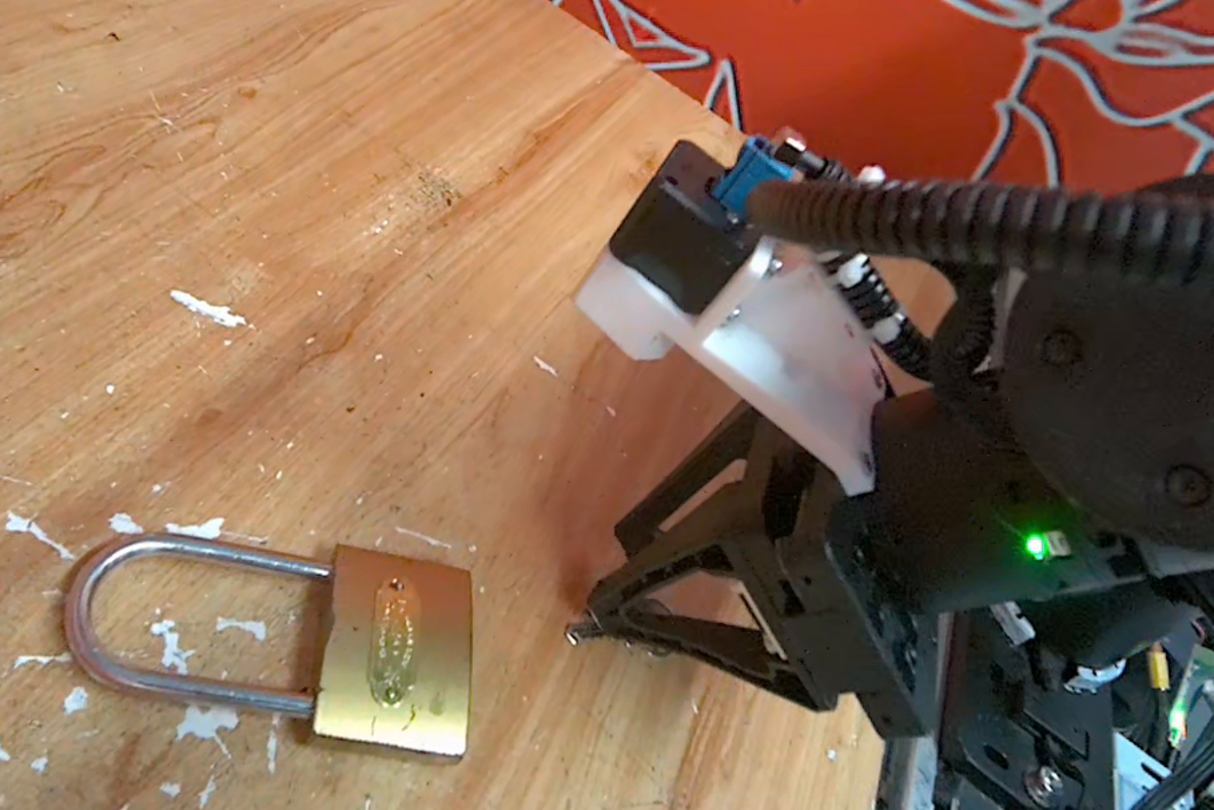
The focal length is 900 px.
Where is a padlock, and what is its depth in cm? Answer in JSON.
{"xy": [394, 666], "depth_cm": 26.4}
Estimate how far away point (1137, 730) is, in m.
0.388
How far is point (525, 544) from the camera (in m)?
0.329
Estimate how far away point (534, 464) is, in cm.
35.6
